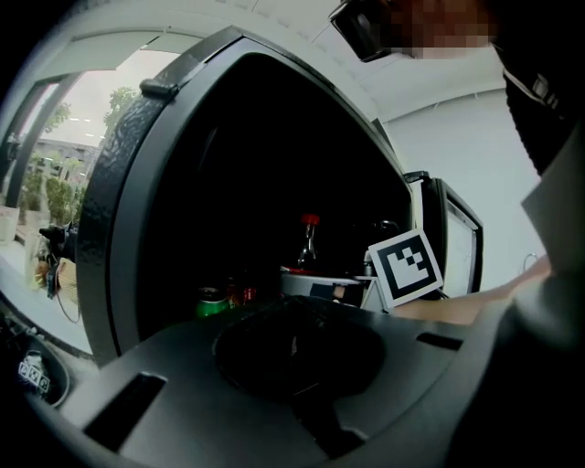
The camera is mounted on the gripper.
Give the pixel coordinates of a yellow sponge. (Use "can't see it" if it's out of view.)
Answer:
can't see it
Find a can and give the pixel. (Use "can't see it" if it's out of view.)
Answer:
<211, 299>
